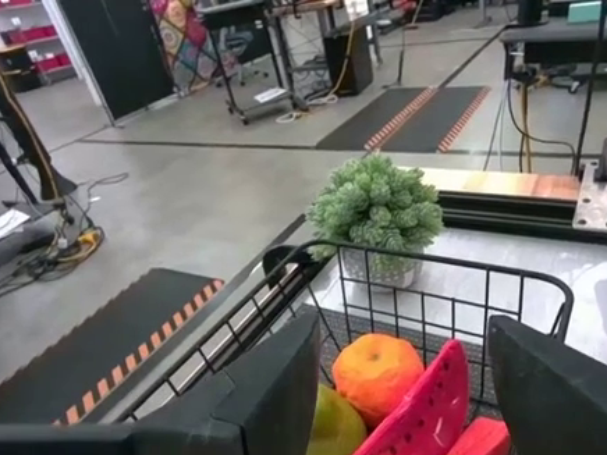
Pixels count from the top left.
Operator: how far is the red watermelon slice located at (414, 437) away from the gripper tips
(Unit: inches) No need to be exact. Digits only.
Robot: 9
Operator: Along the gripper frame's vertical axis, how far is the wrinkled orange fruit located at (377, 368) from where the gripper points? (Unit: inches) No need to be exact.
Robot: down by 6
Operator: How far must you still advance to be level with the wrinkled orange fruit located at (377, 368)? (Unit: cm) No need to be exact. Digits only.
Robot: 20
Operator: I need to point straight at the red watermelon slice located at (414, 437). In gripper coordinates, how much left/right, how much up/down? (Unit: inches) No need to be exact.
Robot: right by 1, down by 6
